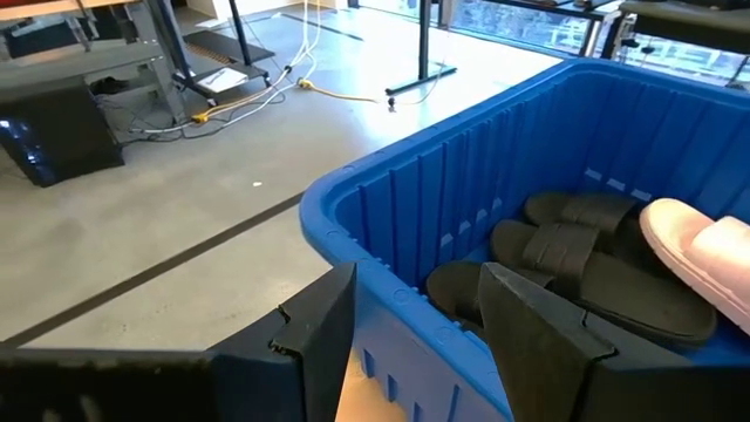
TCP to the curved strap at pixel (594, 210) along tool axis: 34 centimetres
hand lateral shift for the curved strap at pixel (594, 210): 25 centimetres right
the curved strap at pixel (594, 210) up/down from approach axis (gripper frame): 10 centimetres down
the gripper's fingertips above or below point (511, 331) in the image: above
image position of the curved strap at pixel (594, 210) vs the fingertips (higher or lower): higher
